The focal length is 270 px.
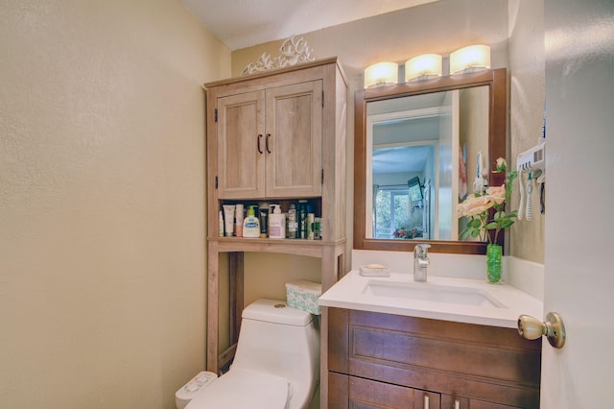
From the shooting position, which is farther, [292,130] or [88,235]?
[292,130]

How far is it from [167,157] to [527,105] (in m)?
1.69

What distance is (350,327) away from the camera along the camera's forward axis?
1.03 m

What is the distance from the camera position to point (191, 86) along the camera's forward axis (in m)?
1.53

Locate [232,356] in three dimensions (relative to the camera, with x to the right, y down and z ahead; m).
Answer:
(-0.50, 1.02, 1.80)

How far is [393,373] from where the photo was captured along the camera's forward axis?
95 cm

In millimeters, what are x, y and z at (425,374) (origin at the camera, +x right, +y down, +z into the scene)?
(404, 581, 911)

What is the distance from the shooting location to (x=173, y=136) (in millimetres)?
1397

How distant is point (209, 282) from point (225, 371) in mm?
613

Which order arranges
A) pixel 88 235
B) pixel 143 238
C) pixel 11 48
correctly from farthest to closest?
1. pixel 143 238
2. pixel 88 235
3. pixel 11 48

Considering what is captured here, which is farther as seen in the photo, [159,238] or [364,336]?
[159,238]

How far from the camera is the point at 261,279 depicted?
5.91ft

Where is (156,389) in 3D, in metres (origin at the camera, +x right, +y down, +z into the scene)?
(-0.72, 0.89, 1.29)

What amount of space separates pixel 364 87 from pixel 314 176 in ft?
2.08

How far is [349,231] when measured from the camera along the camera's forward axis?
1.57m

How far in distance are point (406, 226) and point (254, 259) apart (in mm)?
1005

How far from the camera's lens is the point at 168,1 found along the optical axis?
1380mm

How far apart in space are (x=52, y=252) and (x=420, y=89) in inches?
68.8

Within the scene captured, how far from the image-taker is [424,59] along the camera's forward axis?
139 centimetres

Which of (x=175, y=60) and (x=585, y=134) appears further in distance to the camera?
(x=175, y=60)

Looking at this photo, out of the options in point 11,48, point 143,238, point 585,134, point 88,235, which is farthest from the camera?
point 143,238

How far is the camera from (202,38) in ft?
5.35

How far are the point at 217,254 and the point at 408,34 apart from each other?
1.67 meters
